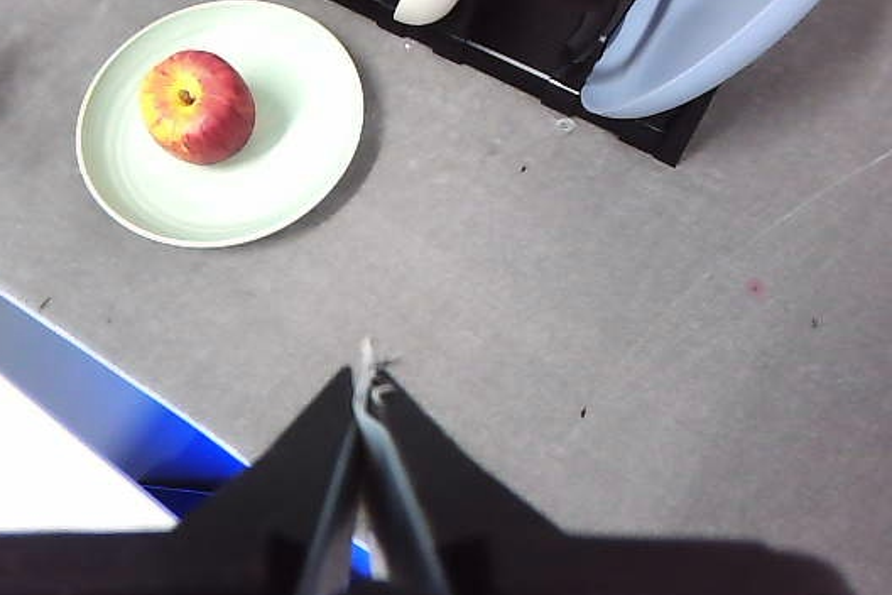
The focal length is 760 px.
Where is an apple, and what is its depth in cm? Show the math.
Position in the image: (200, 107)
Edge pixels: (155, 66), (239, 151)
Apparent size = √((239 − 155)² + (151 − 66)²) = 120 px
True size ≈ 7.5 cm
Depth = focal length × true size ÷ apparent size = 760 × 7.5 ÷ 120 = 47.5 cm
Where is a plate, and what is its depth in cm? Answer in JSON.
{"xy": [306, 127], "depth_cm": 54.1}
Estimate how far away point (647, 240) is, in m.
0.486
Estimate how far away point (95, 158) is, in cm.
53.1
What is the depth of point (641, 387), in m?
0.449
